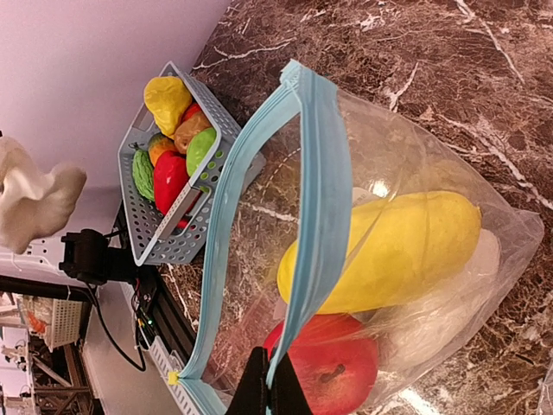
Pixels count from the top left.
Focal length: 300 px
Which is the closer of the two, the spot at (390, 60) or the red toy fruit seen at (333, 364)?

the red toy fruit seen at (333, 364)

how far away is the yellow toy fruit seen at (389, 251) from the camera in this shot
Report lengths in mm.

129 mm

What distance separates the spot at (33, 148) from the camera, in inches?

18.7 in

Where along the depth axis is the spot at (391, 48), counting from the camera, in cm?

26.4 cm

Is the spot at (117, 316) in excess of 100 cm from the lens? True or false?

false

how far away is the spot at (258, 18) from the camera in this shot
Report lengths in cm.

44.8 cm

